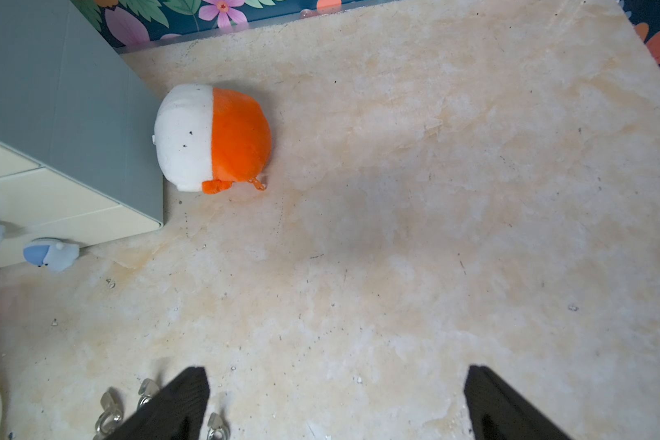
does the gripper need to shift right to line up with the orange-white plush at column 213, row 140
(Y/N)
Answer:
N.
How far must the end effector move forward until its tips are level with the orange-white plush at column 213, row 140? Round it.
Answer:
16 cm more.
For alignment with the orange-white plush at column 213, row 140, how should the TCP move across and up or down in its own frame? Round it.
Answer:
It's 9 cm left and 5 cm up.
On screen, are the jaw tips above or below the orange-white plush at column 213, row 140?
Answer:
In the image, the jaw tips are below the orange-white plush at column 213, row 140.
